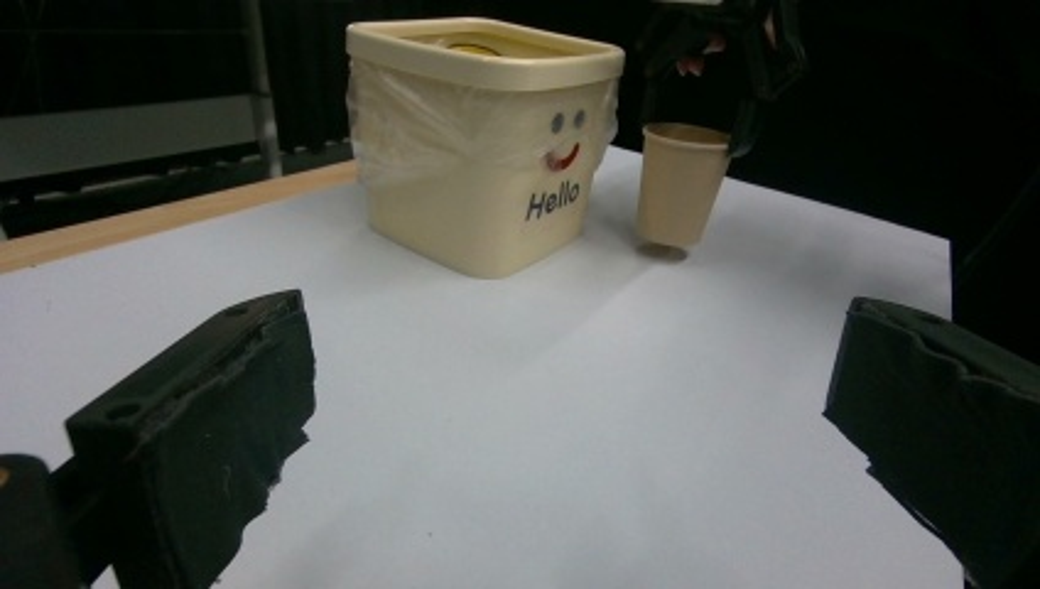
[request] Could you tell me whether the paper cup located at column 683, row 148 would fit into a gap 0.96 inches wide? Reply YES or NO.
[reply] NO
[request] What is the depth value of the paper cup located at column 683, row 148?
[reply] 37.9 centimetres
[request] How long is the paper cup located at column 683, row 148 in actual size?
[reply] 9.8 centimetres
